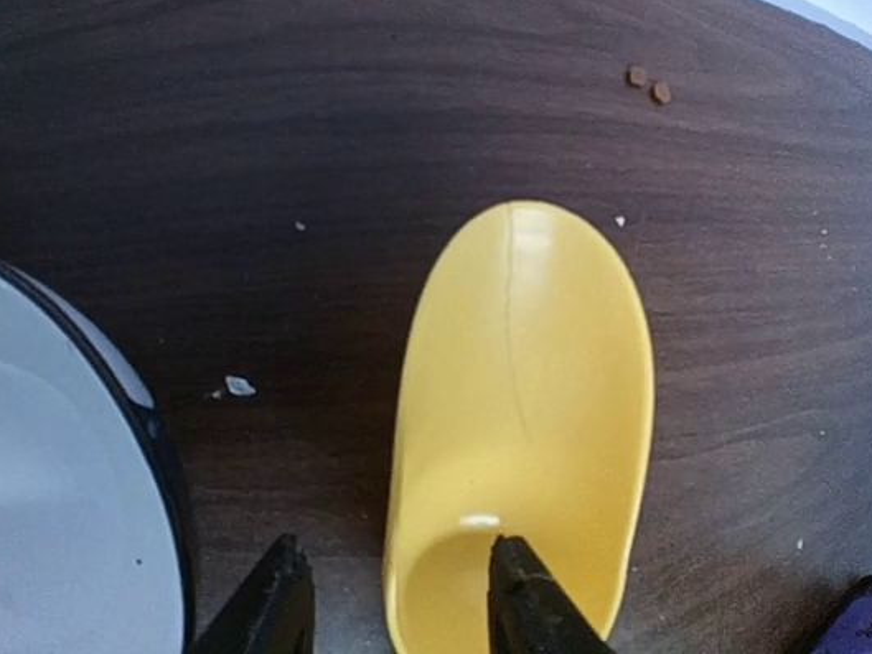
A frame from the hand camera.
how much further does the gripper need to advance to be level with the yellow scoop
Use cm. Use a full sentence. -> The fingertips would draw level with the yellow scoop after a forward move of 2.4 cm.
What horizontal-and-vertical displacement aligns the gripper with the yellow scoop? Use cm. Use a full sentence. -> To point right at the yellow scoop, I need to shift 2.5 cm right and 2.2 cm up.
